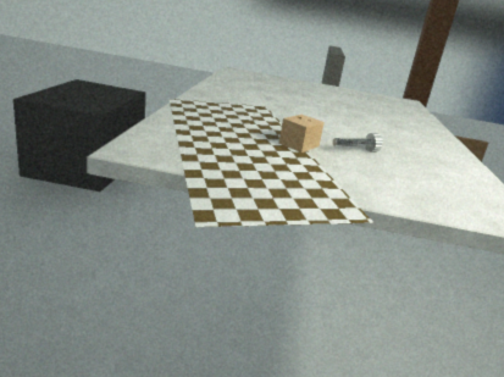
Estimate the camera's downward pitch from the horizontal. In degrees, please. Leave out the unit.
26
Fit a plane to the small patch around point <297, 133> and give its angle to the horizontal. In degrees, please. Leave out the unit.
90
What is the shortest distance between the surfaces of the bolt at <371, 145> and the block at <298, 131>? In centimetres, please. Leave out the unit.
2
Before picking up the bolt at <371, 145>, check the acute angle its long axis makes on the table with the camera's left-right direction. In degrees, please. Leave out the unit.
19
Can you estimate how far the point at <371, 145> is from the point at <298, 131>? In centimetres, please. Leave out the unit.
16
